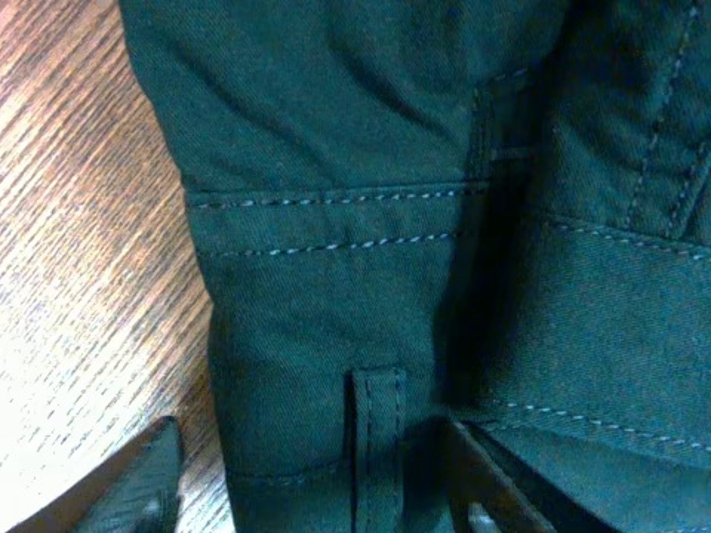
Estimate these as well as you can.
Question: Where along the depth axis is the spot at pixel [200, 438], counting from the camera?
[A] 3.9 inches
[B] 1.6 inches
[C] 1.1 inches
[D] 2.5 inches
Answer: [A] 3.9 inches

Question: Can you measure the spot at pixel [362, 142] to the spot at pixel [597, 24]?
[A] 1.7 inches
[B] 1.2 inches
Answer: [A] 1.7 inches

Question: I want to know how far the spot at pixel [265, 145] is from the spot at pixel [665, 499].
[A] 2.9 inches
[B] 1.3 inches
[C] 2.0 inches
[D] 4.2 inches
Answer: [D] 4.2 inches

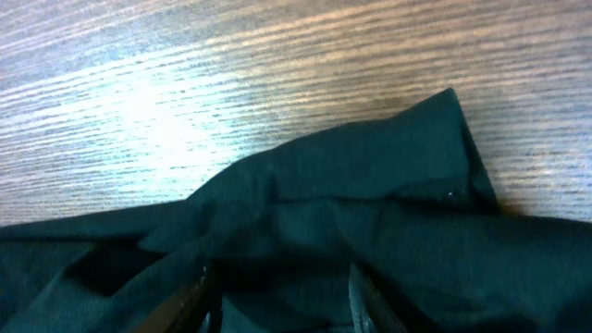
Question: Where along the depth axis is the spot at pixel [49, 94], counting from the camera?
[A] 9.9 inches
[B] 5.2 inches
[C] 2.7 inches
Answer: [B] 5.2 inches

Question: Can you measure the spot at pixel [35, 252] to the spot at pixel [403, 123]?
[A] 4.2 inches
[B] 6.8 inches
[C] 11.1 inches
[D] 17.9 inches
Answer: [B] 6.8 inches

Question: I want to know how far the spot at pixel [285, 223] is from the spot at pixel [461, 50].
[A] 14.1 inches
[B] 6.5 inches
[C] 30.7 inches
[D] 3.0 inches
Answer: [D] 3.0 inches

